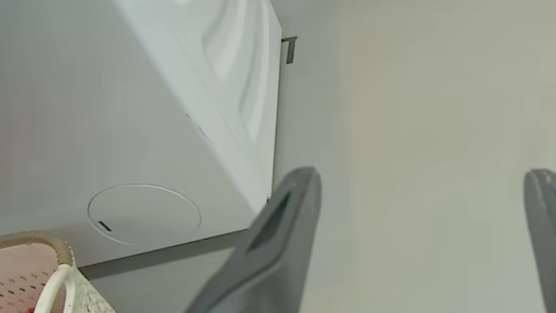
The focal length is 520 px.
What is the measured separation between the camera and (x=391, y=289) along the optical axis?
1.673 ft

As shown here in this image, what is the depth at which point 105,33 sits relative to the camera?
432 mm

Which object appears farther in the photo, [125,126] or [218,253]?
[218,253]

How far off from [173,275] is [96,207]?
4.58 inches

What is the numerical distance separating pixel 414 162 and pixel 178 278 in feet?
0.988

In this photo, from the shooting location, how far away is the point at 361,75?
0.785m

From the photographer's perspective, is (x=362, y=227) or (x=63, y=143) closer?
(x=63, y=143)

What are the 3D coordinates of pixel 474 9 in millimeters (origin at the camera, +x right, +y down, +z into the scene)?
(318, -246, 819)

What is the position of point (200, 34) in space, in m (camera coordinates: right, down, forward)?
(-0.075, -0.121, 0.551)

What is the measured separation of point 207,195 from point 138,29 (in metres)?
0.187

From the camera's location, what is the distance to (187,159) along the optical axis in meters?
0.520

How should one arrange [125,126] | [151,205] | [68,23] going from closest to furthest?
[68,23] < [125,126] < [151,205]

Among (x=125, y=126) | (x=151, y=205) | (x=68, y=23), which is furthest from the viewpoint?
(x=151, y=205)

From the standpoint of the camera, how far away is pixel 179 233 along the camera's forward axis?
596 mm

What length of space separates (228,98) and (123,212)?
15.7 cm

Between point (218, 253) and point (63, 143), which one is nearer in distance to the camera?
point (63, 143)

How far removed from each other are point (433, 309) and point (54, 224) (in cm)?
38.7

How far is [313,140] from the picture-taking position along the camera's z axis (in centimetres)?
71.4

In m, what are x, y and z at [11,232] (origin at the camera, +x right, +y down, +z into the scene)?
(-0.263, 0.077, 0.590)

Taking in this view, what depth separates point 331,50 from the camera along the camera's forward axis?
86.2 centimetres

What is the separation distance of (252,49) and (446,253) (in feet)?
1.242

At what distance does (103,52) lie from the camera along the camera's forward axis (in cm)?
44.4

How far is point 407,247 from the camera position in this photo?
0.538 meters
